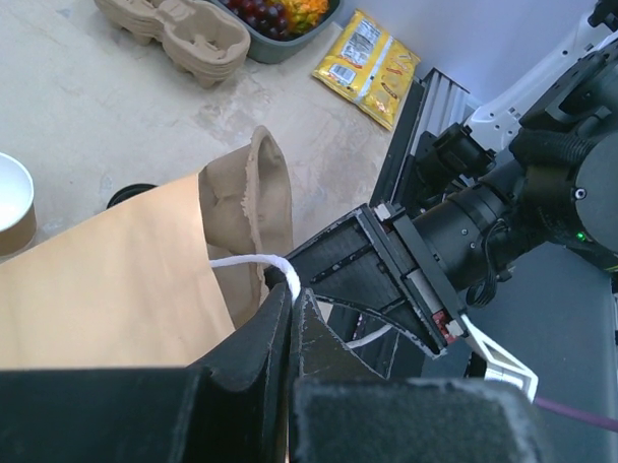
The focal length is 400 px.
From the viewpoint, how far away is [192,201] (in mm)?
236

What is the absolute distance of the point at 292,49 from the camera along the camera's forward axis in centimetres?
64.9

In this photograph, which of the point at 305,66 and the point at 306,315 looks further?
the point at 305,66

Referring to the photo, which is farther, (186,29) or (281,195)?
(186,29)

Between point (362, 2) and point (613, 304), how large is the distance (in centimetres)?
78.9

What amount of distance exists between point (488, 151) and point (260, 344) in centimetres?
56.8

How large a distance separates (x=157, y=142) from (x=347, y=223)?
0.39 meters

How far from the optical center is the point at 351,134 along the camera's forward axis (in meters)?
0.68

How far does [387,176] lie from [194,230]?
50.6 centimetres

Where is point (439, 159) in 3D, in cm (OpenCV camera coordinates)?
(21.5, -11.8, 64.7)

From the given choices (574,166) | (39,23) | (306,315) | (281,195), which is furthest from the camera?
(39,23)

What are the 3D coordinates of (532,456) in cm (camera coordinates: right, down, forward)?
(1.7, 1.7, 3.0)

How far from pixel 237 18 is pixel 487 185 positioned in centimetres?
49.5

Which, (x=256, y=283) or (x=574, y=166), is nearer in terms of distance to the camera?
(x=574, y=166)

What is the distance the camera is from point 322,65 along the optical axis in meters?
0.70

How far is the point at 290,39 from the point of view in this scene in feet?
2.20

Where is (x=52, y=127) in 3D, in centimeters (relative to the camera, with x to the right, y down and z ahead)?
(-31.7, -12.9, 48.9)

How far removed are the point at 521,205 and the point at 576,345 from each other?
2.027 feet

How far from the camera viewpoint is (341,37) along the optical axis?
2.483 ft

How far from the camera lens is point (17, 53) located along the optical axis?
0.51 meters

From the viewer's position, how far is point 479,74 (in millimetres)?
829

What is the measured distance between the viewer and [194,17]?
569 mm

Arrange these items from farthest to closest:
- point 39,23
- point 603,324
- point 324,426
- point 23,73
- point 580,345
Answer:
point 603,324 > point 580,345 > point 39,23 > point 23,73 > point 324,426
